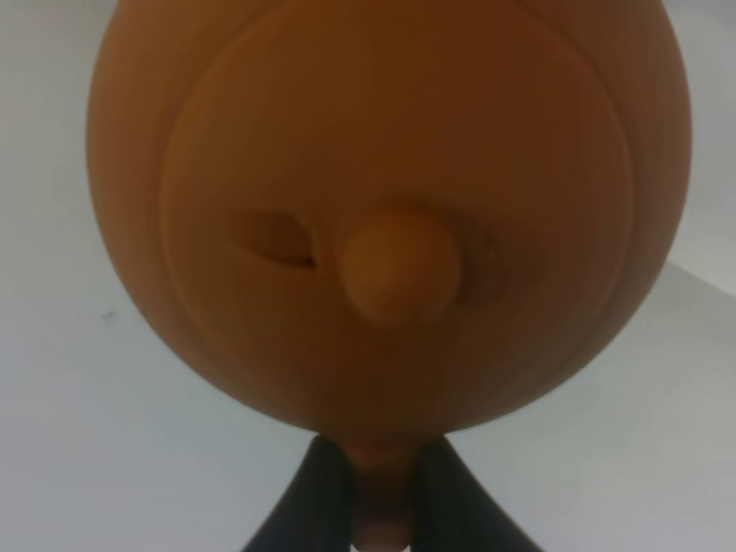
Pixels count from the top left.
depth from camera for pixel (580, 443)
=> Pixel (580, 443) sits about 25.6 centimeters away.
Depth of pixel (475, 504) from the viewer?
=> It's about 9.3 centimeters away.
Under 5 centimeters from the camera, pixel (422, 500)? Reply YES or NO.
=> NO.
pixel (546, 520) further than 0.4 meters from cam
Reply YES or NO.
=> NO.
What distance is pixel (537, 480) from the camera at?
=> Looks like 25.9 centimeters.
